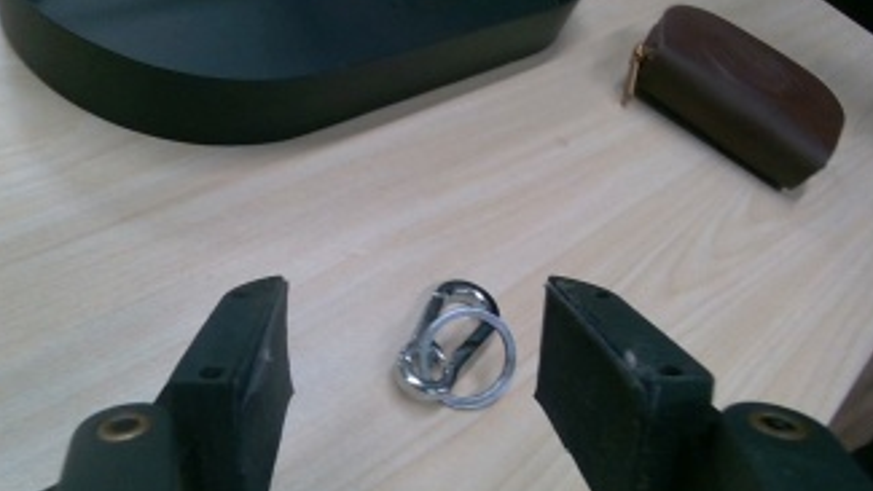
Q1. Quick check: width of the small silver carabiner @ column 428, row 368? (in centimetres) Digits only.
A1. 3

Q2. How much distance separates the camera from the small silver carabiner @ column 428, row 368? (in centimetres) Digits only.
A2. 17

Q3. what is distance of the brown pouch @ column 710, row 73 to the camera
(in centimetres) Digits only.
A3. 28

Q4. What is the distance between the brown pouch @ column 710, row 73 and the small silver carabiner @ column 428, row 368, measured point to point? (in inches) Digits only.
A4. 9

